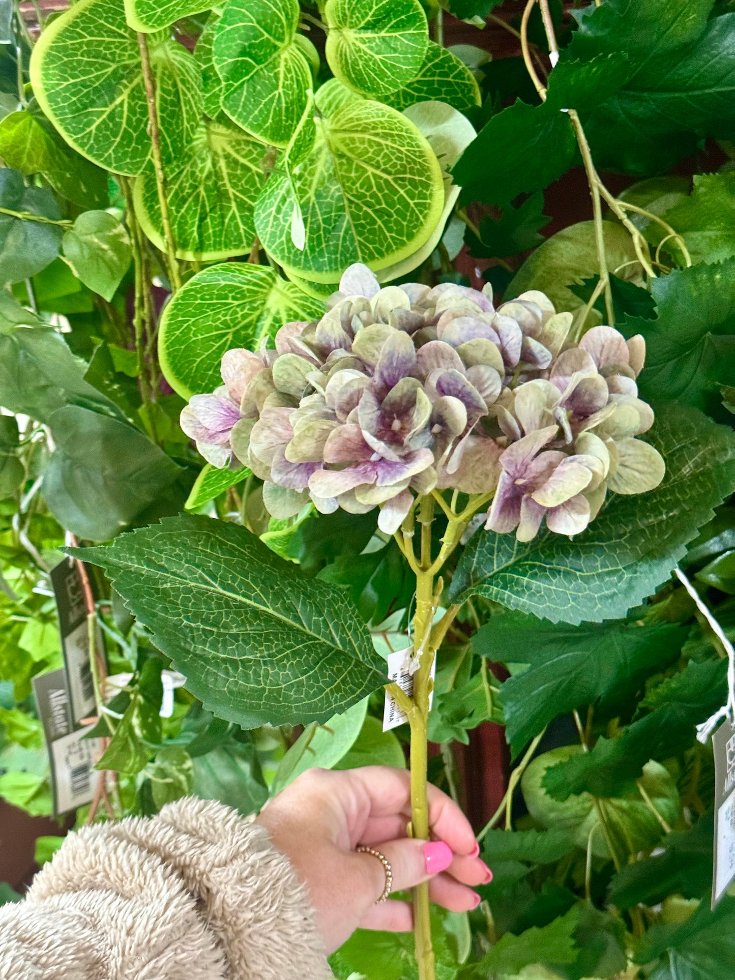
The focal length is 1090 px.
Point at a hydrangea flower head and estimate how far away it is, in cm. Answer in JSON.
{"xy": [432, 410], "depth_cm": 35.9}
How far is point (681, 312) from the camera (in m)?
0.43
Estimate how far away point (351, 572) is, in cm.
55.2
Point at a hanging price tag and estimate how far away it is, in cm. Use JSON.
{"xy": [75, 638], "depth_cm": 62.7}
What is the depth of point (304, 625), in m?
0.42
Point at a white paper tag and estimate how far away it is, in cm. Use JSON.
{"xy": [405, 686], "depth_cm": 45.7}
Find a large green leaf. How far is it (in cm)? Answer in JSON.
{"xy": [242, 620], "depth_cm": 41.3}
